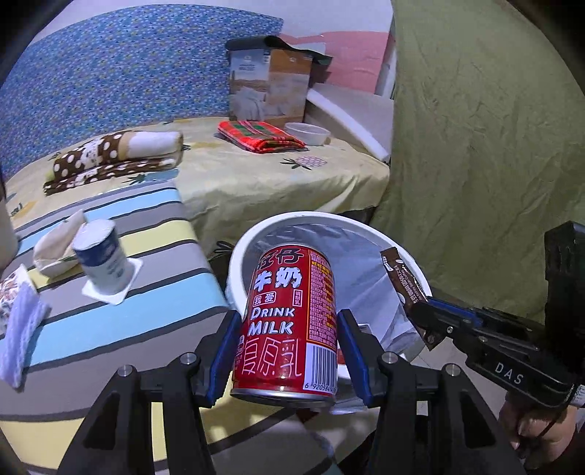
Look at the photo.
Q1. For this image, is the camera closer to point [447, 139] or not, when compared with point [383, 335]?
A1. no

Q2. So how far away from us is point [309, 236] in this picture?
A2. roughly 336mm

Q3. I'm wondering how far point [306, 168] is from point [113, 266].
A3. roughly 647mm

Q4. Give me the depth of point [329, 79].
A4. roughly 1019mm

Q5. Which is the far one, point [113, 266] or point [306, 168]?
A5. point [306, 168]

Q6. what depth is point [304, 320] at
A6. roughly 96mm

